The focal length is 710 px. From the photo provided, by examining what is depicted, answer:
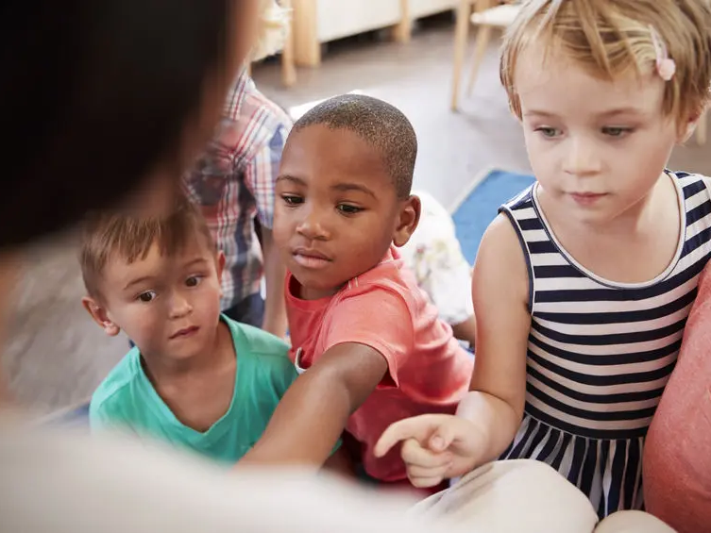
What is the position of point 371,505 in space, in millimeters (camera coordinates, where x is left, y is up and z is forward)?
(-7, -97, 291)

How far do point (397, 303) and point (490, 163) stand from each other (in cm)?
130

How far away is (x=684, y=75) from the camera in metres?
0.54

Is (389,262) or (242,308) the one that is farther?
(242,308)

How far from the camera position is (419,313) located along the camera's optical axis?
0.78m

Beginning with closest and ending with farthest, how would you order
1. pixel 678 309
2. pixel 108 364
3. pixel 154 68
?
pixel 154 68
pixel 678 309
pixel 108 364

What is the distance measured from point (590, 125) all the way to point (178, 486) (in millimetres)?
429

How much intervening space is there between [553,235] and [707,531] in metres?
0.28

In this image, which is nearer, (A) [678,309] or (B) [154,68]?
(B) [154,68]

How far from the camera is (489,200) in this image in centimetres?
176

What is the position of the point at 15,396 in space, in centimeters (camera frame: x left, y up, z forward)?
(14, -6, 30)

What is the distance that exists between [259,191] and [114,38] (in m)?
0.84

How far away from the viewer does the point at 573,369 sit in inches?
27.8

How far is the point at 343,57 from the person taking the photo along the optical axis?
3273 millimetres

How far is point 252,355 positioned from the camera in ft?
2.76

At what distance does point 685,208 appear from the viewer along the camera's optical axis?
0.66 meters

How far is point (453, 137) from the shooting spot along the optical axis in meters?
2.10

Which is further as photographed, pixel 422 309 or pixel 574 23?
pixel 422 309

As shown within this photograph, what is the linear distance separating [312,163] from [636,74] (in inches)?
12.2

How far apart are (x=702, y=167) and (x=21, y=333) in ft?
2.97

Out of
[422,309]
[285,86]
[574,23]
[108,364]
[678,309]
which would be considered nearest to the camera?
[574,23]

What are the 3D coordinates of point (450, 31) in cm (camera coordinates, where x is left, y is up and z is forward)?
(-46, 115, 347)

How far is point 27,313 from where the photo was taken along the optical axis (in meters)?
0.34
